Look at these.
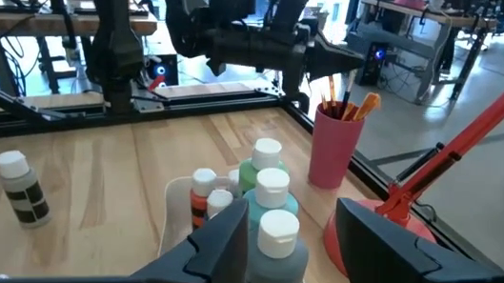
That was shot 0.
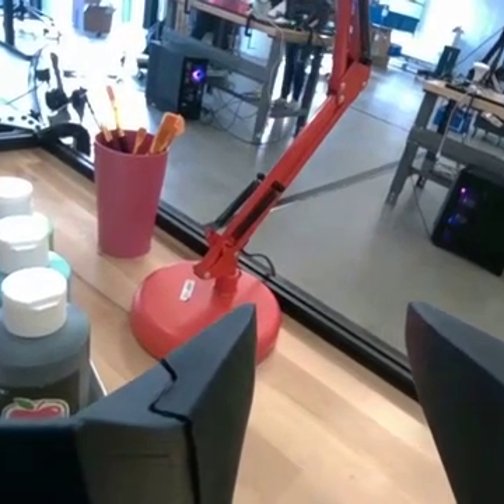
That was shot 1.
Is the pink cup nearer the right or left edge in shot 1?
left

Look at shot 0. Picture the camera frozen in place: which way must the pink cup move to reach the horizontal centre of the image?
left

